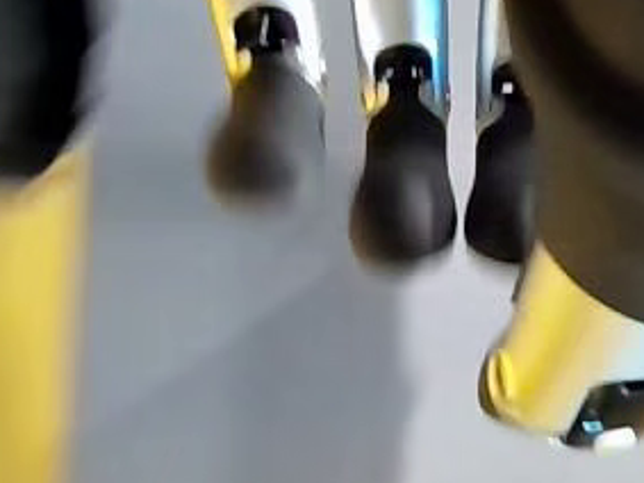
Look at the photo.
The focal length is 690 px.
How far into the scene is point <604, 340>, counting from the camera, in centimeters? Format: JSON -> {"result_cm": 7.5}
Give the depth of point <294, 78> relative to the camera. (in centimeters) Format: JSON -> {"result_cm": 14.9}
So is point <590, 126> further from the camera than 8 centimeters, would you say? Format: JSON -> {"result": false}
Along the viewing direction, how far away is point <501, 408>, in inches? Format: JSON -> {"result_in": 4.2}
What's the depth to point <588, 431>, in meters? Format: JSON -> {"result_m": 0.092}
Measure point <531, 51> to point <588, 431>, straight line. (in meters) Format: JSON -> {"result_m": 0.057}
